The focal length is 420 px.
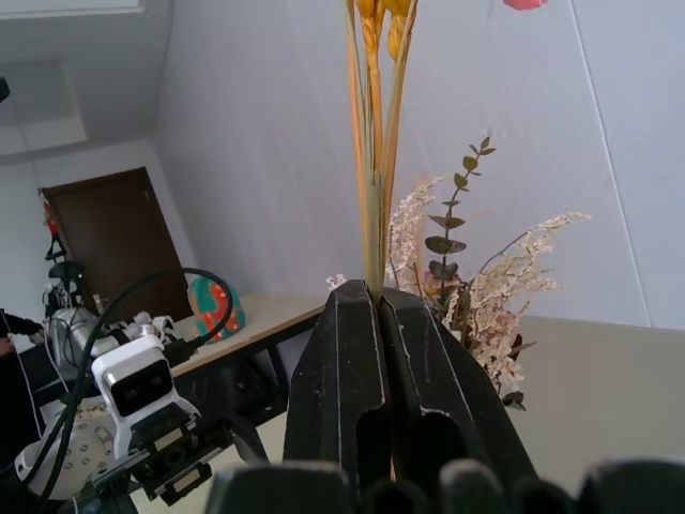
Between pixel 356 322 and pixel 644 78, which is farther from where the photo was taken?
pixel 644 78

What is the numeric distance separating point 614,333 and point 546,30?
448 mm

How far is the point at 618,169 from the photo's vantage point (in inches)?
21.39

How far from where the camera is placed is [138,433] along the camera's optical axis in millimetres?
296

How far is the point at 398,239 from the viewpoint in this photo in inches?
14.30

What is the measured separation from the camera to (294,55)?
1.043 meters

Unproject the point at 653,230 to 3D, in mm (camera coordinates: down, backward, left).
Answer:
(-33, -532, -403)

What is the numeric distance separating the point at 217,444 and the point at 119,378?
87 mm

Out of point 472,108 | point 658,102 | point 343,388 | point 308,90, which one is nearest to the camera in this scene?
point 343,388

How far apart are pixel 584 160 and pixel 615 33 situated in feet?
0.503

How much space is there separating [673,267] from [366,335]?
616 mm

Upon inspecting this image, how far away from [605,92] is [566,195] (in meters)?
0.144

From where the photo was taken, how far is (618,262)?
0.578 m

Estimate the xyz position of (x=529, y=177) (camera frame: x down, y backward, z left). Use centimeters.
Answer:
(-12.2, -64.5, -29.5)

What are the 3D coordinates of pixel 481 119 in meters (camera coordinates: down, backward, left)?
(-0.222, -0.678, -0.232)

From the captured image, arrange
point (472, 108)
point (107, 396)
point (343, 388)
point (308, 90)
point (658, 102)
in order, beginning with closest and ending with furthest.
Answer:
1. point (343, 388)
2. point (107, 396)
3. point (658, 102)
4. point (472, 108)
5. point (308, 90)

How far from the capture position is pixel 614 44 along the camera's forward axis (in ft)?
1.639

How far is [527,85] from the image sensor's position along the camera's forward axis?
602mm

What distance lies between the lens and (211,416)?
0.326 meters

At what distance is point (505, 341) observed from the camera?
325 millimetres

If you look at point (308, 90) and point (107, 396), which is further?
point (308, 90)

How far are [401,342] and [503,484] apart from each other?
0.025m

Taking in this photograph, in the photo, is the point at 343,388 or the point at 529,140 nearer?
the point at 343,388
